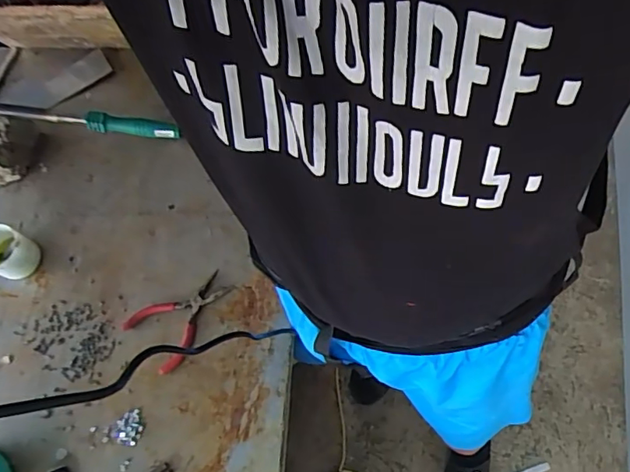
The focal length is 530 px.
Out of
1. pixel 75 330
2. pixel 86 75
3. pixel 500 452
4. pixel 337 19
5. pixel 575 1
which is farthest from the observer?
pixel 500 452

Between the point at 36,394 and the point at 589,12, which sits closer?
the point at 589,12

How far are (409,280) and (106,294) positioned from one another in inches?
22.60

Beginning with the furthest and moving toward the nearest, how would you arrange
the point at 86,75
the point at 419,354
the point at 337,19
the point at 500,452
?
the point at 500,452 → the point at 86,75 → the point at 419,354 → the point at 337,19

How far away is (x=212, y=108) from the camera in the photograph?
0.297 m

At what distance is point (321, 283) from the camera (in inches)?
16.25

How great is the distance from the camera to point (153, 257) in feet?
2.700

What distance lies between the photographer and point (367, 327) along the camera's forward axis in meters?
0.444

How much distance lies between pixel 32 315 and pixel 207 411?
299 millimetres

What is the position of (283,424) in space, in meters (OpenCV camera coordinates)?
(-0.040, 0.256, 0.698)

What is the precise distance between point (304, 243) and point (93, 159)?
63.9cm

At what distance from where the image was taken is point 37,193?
35.88 inches

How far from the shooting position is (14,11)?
3.046 ft

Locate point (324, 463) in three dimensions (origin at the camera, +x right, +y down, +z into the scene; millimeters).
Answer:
(26, 621, 1382)

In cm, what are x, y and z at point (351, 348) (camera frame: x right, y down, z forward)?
(4.3, 12.7, 58.2)

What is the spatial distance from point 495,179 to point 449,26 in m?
0.088

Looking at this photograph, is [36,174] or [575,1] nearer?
[575,1]

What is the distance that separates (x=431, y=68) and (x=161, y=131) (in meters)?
0.717

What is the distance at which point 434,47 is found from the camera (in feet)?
0.750

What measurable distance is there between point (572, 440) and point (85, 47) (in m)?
1.379

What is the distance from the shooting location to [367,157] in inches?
11.82

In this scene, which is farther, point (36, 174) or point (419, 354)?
point (36, 174)

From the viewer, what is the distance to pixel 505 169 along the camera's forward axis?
0.269m
